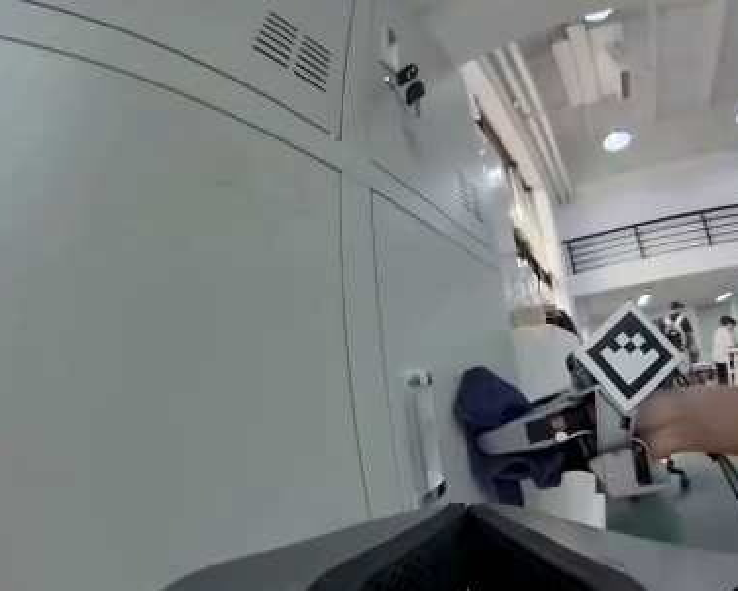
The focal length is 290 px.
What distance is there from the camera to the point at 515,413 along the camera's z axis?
0.240 m

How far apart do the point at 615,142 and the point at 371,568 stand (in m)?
6.208

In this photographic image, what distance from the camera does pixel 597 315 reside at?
15.684 ft

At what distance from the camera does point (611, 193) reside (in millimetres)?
4446

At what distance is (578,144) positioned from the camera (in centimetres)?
423.5

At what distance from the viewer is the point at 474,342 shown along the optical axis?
0.321 meters

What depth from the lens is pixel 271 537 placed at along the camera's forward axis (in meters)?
0.116

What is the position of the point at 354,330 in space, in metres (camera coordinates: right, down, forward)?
(-0.010, 0.023, 0.197)

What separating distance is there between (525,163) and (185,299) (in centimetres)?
559.1

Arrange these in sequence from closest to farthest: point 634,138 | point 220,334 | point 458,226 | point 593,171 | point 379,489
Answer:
point 220,334, point 379,489, point 458,226, point 634,138, point 593,171

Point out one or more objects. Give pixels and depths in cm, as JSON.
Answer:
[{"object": "dark blue cloth", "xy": [491, 419], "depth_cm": 24.3}]

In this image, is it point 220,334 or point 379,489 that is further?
point 379,489

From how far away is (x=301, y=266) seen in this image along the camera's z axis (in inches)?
7.17

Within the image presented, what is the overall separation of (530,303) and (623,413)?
21.75 inches

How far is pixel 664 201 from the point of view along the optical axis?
12.081 feet

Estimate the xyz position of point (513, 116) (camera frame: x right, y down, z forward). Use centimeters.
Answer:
(187.3, -267.8, 376.6)

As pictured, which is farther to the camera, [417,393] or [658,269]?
[658,269]

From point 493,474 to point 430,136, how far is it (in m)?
0.404
